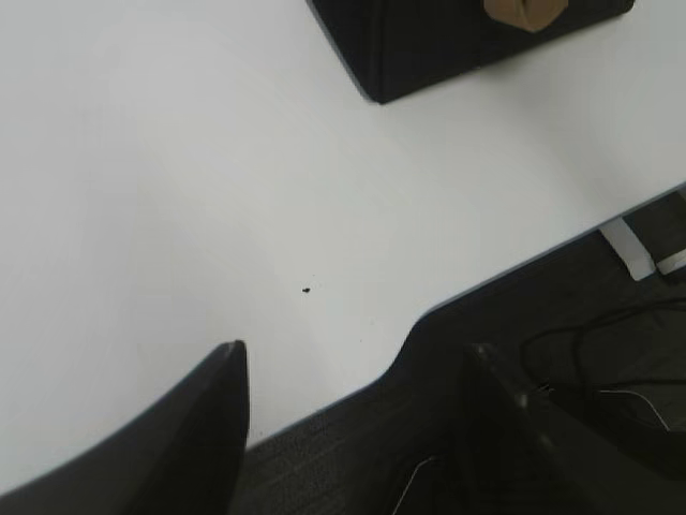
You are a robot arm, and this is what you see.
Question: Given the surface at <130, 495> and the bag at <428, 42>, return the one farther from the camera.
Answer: the bag at <428, 42>

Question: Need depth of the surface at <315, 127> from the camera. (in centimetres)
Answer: 39.6 cm

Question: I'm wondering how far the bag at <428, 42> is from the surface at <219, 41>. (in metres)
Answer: 0.170 m

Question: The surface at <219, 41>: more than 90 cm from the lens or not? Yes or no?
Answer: no

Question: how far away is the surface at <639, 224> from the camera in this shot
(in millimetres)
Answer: 1243 mm

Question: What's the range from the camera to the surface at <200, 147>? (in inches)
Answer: 15.2 in

